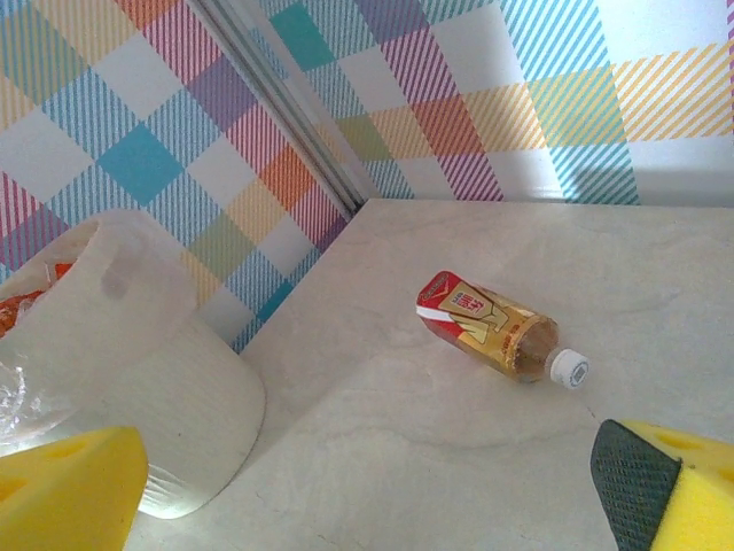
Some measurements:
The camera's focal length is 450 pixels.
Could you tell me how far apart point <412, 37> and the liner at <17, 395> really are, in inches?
I get 21.4 in.
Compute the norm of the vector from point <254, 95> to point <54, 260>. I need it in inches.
Just about 15.7 in.
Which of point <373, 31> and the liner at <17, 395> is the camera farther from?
Probably point <373, 31>.
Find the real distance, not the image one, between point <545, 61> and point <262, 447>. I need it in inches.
About 21.3 in apart.
